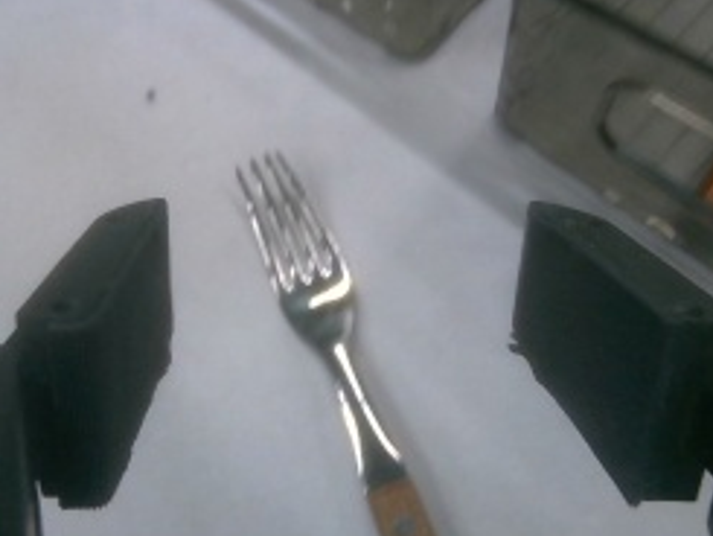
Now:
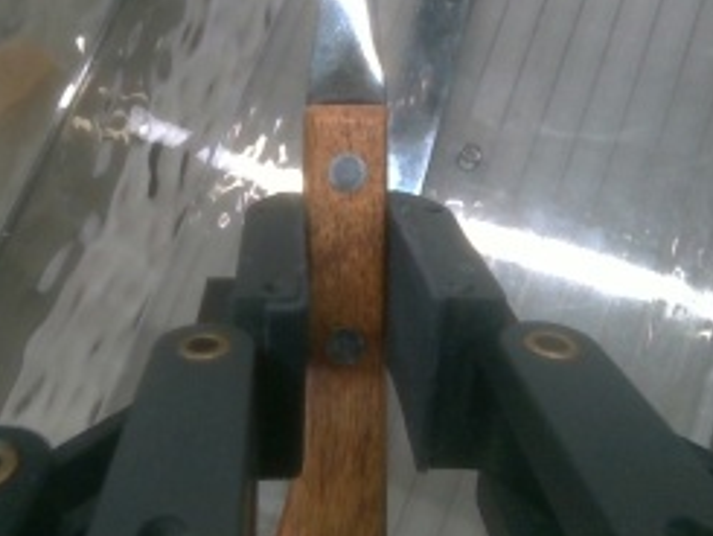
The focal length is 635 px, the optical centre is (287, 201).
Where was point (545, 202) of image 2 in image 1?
out of view
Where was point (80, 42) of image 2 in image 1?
out of view
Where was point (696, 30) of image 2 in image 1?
out of view
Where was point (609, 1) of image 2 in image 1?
out of view
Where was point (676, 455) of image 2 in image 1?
on the gripper
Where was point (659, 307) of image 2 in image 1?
out of view
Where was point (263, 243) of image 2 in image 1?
on the gripper
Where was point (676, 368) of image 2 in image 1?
out of view
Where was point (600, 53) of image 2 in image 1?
out of view
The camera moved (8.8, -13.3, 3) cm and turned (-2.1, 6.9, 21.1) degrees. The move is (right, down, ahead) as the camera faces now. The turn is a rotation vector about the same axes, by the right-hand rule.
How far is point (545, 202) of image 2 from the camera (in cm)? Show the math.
Match in image 1: out of view, so can't triangulate
Depth: about 17.7 cm
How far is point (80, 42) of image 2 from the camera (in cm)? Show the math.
Match in image 1: out of view, so can't triangulate
Depth: about 17.5 cm
